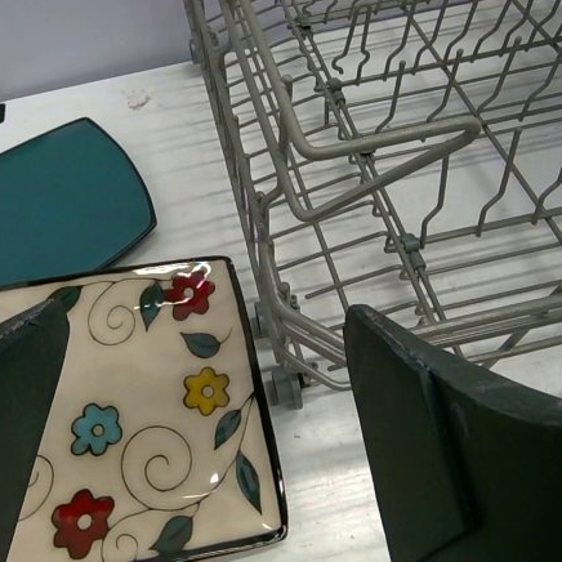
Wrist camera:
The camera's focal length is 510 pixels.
For the dish rack seen at 355,79 and the cream flowered square plate seen at 157,465, which is closer to the gripper's fingertips?
(A) the cream flowered square plate (B) the dish rack
=> A
To place the cream flowered square plate seen at 157,465 at the teal square plate seen at 57,206, which direction across the image would it travel, left or right?
(A) left (B) right
=> A
To be placed on the cream flowered square plate seen at 157,465, does the teal square plate seen at 57,206 have to go down or up in the frame?
(A) down (B) up
=> A
